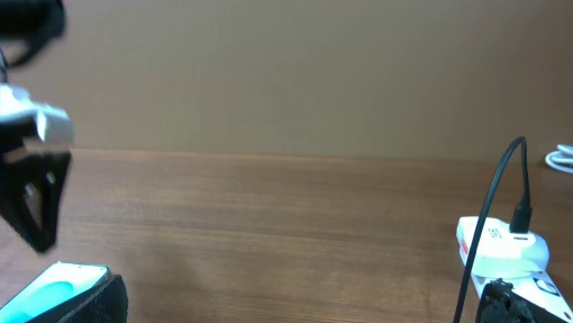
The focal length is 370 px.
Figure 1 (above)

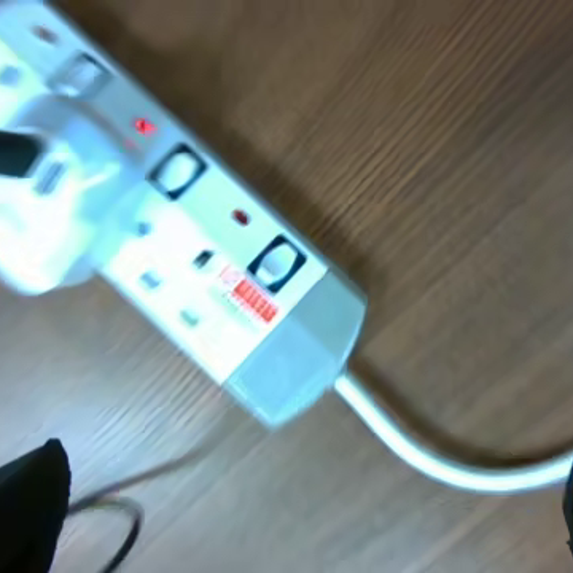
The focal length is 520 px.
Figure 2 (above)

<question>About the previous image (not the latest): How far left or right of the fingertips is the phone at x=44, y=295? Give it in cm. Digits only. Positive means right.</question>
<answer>-24.6</answer>
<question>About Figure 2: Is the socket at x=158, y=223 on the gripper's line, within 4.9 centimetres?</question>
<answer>nope</answer>
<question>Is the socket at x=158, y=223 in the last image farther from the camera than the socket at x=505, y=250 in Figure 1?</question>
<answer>nope</answer>
